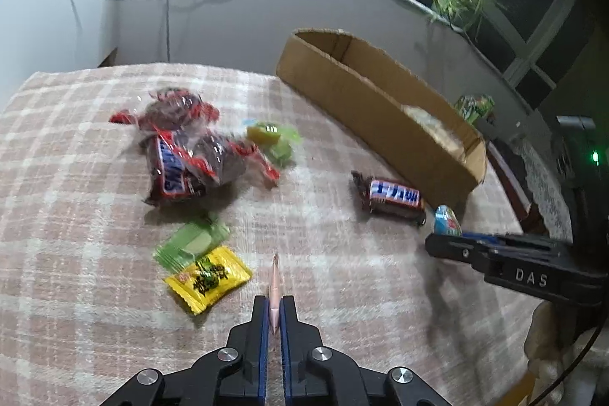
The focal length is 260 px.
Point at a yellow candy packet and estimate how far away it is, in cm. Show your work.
Location: (219, 271)
Edges: (196, 260), (221, 296)
Apparent size = √((221 − 196)² + (296 − 260)²) = 44 px
Real size ≈ 2.4 cm
Distance = focal length × real size / apparent size = 260 × 2.4 / 44 = 14.2 cm
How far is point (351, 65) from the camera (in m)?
0.334
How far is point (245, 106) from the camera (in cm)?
22.6
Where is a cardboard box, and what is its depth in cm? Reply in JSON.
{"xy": [350, 77], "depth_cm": 20.5}
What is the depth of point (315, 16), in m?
0.467
